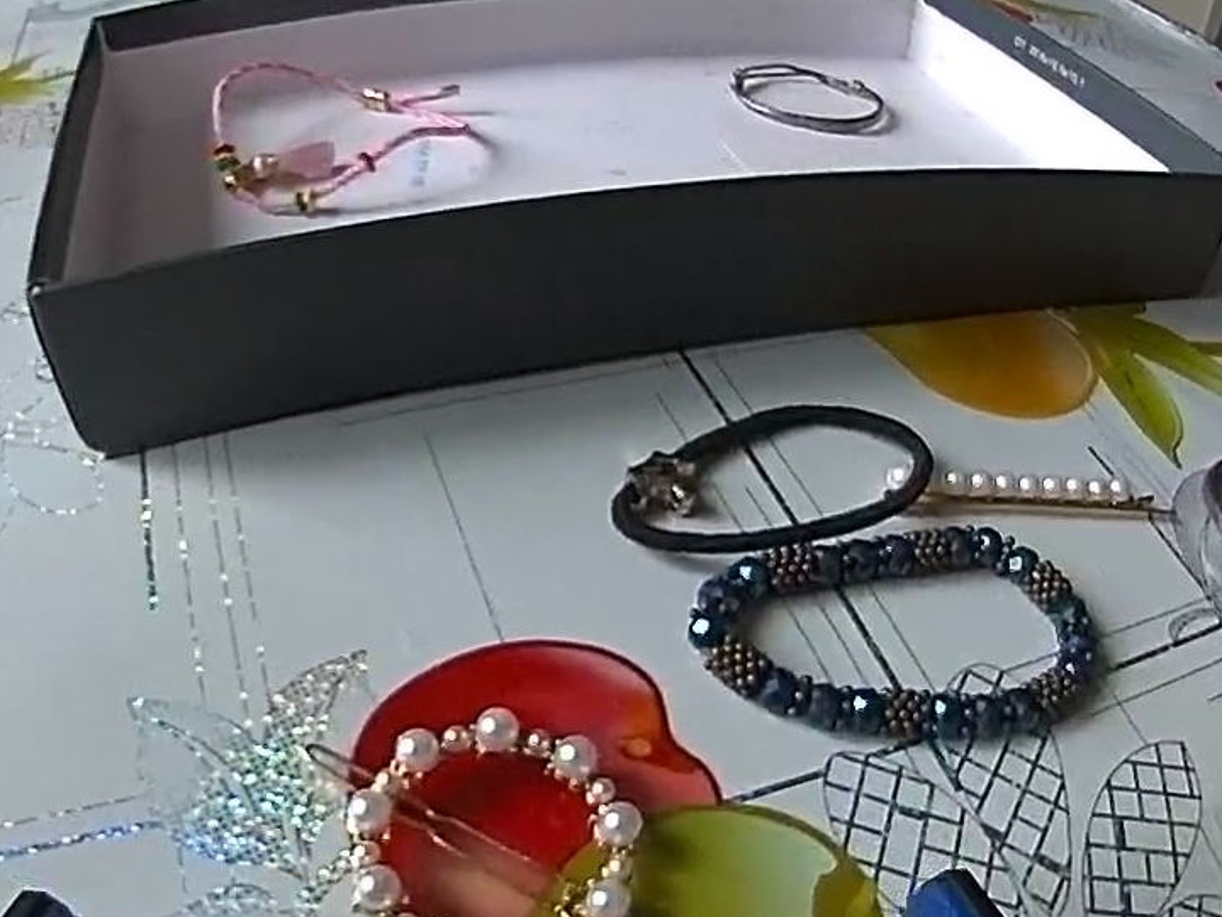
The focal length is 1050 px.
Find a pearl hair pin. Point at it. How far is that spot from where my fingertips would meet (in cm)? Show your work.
Where the fingertips would meet: at (496, 881), depth ≈ 13.1 cm
Pearl hair pin: at (596, 907), depth ≈ 13.1 cm
Forward = object depth − fingertip depth = 13.1 − 13.1 = 0.0 cm
Right of the fingertips ≈ 1.3 cm
Down from the fingertips ≈ 0.4 cm
Total distance = √(forward² + right² + down²) = √(0.0² + 1.3² + 0.4²) = 1.4 cm
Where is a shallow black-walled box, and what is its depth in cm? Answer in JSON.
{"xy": [615, 218], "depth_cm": 18.4}
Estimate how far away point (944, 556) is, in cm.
17.3
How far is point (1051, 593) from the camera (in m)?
0.17
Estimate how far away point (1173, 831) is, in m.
0.14
